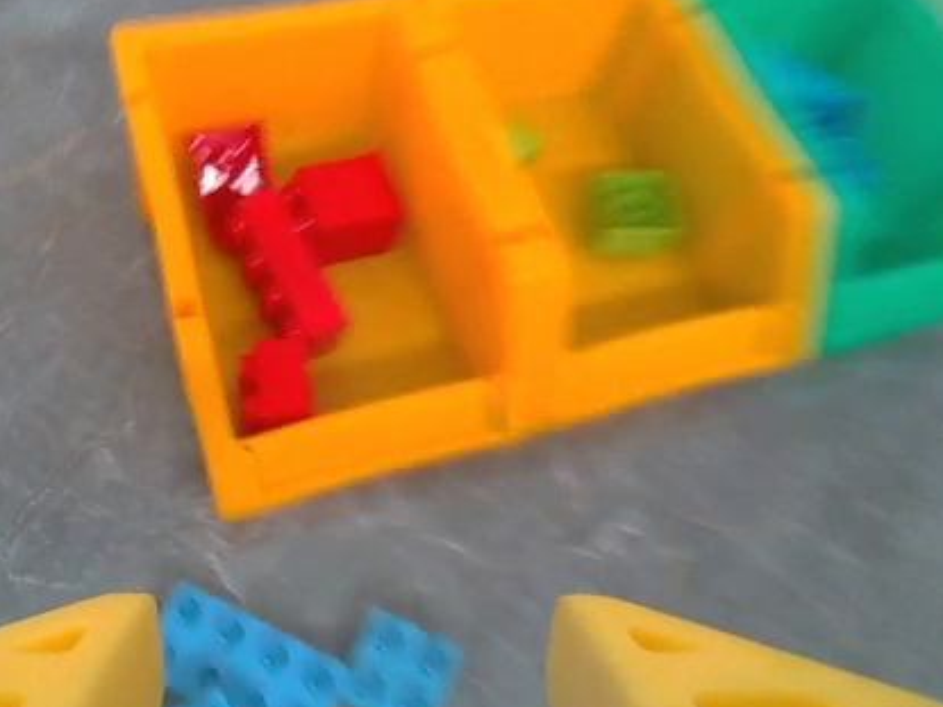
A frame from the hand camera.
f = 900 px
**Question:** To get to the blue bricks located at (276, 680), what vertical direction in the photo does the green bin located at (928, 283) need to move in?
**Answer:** down

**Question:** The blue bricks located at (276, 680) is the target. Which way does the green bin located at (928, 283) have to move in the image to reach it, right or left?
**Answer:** left

